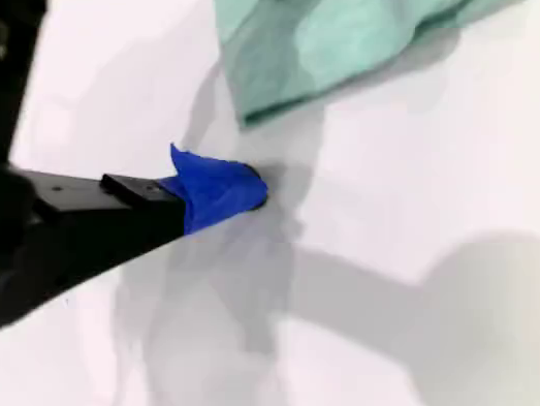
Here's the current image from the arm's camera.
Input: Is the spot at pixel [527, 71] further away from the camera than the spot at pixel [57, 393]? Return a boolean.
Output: false
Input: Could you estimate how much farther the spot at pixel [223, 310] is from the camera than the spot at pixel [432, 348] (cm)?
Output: 2.7 cm
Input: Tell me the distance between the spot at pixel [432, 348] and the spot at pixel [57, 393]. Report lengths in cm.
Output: 13.5 cm
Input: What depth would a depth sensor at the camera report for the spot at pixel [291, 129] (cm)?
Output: 8.8 cm
